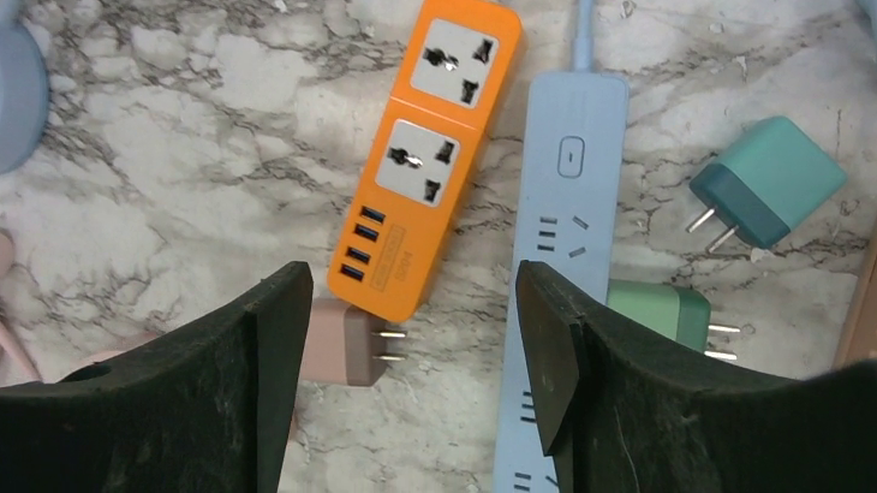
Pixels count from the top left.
(1) After releasing the blue power strip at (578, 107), which way in the camera image should the wrist move to get to the teal plug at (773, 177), left or right?
(a) right
(b) left
Solution: (a)
(2) After turning this image 90 degrees to the right, is the teal plug in the top or bottom half?
(a) top
(b) bottom
Solution: (b)
